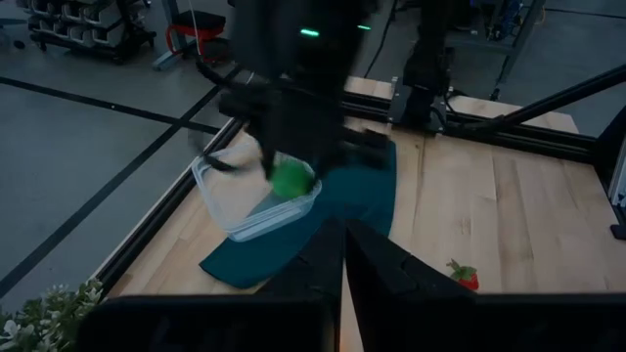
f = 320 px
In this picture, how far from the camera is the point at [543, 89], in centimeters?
261 centimeters

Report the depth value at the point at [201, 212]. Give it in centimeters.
55 centimeters

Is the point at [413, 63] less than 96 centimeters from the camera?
Yes

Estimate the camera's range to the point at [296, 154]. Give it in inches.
11 inches

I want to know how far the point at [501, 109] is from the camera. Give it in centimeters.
80 centimeters

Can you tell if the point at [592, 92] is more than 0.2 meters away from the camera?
Yes

